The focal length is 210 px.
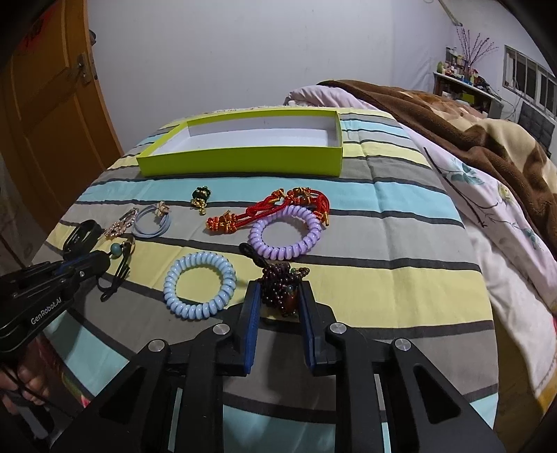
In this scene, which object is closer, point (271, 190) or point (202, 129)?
point (271, 190)

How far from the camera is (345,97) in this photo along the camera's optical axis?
0.514m

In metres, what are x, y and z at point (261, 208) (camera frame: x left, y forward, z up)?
(0.012, 0.174, 0.020)

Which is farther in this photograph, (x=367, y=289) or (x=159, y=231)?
(x=159, y=231)

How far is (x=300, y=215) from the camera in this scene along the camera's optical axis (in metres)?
0.169

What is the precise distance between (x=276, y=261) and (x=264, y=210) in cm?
5.1

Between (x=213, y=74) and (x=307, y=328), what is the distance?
138.6cm

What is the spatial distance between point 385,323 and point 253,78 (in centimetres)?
140.7

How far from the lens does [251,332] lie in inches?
3.10

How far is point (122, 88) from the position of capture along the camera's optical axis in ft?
2.646

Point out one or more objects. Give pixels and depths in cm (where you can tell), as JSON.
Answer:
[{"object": "beaded bracelet", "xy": [284, 289]}, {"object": "floral sheet", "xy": [487, 195]}, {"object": "green box", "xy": [244, 160], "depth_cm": 22.1}, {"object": "brown blanket", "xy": [453, 115]}]

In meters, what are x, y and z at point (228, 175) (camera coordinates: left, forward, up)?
(0.056, 0.236, 0.067)

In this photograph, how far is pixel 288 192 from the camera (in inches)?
7.68

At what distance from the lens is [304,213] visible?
0.166m

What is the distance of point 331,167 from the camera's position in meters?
0.208

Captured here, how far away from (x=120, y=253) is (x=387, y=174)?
0.288 meters

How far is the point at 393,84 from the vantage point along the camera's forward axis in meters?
1.293

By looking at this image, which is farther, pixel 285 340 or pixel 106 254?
pixel 106 254
